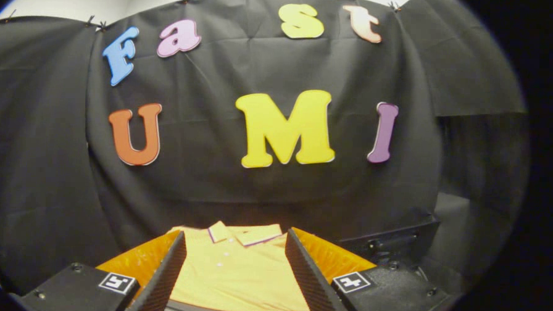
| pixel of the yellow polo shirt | (233, 276) |
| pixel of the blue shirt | not found |
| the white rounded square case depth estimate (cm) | not in the image |
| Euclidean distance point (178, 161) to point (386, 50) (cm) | 115.4 |
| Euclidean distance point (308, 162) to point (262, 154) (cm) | 18.7 |
